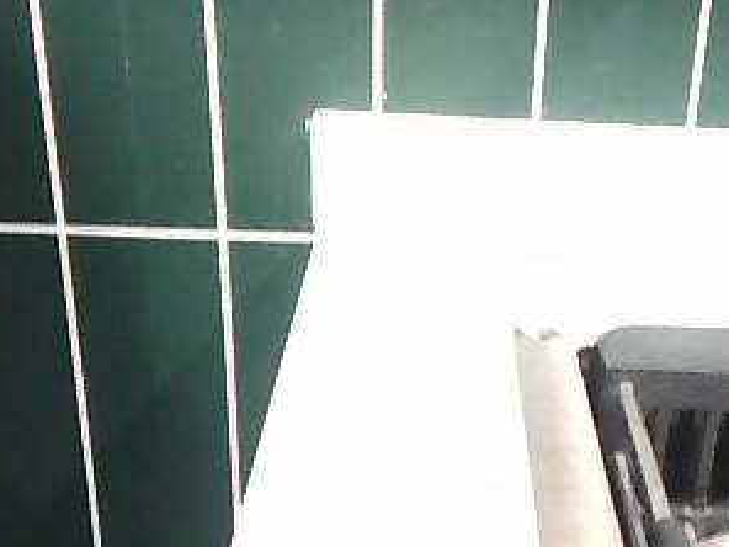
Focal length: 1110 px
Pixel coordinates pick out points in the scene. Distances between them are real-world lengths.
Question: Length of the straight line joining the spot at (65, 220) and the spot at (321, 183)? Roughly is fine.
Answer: 5 in

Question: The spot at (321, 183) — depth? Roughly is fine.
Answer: 22 in

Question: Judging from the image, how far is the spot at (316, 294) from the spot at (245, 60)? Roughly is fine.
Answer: 5 in

